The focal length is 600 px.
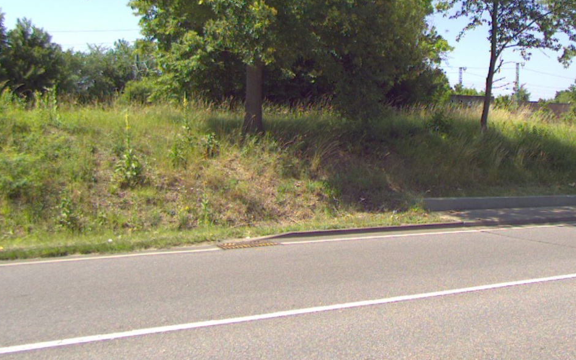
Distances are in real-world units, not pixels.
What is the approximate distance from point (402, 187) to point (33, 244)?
31.3ft

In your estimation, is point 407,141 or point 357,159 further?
point 407,141

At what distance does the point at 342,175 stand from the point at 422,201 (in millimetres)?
2502

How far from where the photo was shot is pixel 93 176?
13184 millimetres

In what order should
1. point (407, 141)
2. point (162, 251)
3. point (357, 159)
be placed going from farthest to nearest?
point (407, 141) → point (357, 159) → point (162, 251)

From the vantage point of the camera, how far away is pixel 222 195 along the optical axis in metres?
13.9

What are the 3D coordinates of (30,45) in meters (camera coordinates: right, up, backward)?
(-21.75, 10.97, -51.92)

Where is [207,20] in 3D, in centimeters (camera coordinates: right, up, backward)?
(-175, 338, -1328)

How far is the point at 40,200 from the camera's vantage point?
39.6ft

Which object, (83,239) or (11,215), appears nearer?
(83,239)

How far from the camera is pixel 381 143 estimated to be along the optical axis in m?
18.5

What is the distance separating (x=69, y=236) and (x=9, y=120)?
4.71 meters

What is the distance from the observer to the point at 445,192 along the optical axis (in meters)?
15.9

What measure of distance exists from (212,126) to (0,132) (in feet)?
17.3

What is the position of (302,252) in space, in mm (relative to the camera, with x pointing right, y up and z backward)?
(215, -1036, -8959)

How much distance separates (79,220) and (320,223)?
15.3ft

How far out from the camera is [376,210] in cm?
1319

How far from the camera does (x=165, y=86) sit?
26575 millimetres

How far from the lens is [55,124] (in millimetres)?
14832

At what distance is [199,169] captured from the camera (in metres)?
14.1

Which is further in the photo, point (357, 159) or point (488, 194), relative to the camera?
point (357, 159)

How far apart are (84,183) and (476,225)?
8.28m

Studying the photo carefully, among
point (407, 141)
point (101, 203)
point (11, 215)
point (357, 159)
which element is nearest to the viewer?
point (11, 215)
